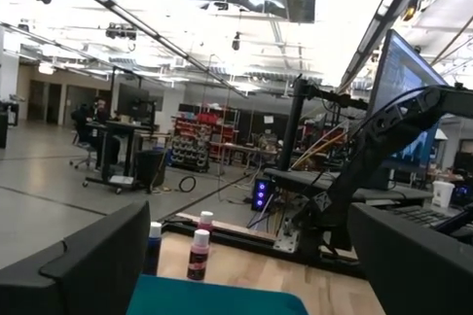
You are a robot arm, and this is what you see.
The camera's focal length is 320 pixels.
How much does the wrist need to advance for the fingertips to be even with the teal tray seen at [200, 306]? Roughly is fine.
23 cm

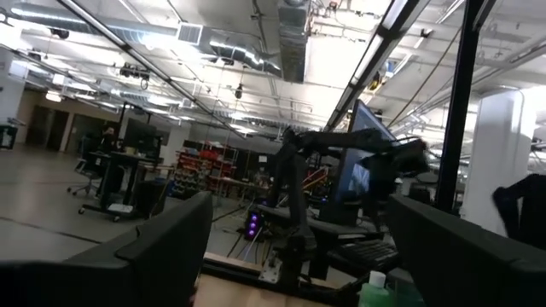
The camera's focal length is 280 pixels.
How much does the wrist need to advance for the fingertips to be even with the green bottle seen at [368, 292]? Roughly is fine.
26 cm

